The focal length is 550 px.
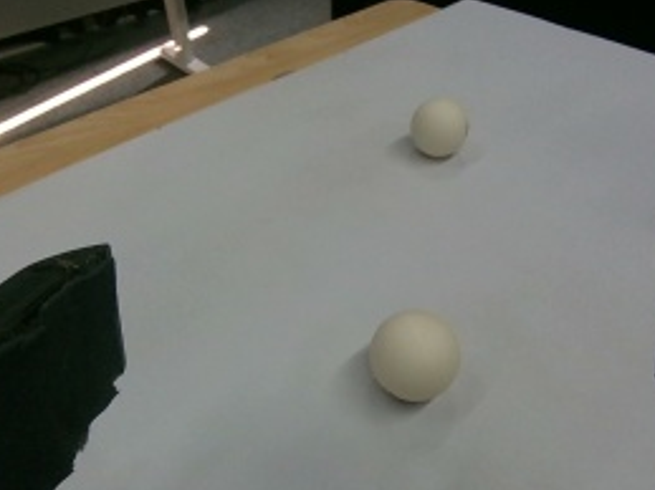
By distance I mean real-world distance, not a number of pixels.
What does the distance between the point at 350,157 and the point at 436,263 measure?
118mm

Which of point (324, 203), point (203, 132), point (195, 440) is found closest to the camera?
point (195, 440)

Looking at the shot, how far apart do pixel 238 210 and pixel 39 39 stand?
2083 mm

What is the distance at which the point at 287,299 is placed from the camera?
0.974ft

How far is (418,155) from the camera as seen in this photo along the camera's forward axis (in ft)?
1.30

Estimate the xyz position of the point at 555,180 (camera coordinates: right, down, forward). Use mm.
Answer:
(156, -44, 373)

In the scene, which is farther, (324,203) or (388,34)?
(388,34)

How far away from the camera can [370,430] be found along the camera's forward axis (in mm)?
241

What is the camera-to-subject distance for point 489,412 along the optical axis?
0.25 metres

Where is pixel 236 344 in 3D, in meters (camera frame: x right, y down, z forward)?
(-0.045, 0.050, 0.275)

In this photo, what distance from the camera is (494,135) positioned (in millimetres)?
416

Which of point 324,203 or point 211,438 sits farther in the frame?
point 324,203

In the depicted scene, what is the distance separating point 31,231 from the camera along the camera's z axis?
34.1 cm

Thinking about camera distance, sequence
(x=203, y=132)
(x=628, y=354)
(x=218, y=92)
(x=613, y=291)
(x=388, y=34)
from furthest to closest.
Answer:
1. (x=388, y=34)
2. (x=218, y=92)
3. (x=203, y=132)
4. (x=613, y=291)
5. (x=628, y=354)

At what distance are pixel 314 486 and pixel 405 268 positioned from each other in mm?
133

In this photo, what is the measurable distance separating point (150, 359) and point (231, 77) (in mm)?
344

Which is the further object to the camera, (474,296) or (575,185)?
(575,185)

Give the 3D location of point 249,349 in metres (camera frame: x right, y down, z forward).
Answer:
(-0.039, 0.052, 0.273)

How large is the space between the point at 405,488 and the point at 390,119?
28.9cm

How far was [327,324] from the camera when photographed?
28.4cm

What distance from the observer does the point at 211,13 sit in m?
2.33

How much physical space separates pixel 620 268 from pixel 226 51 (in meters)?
1.97

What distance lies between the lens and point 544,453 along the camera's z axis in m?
0.23
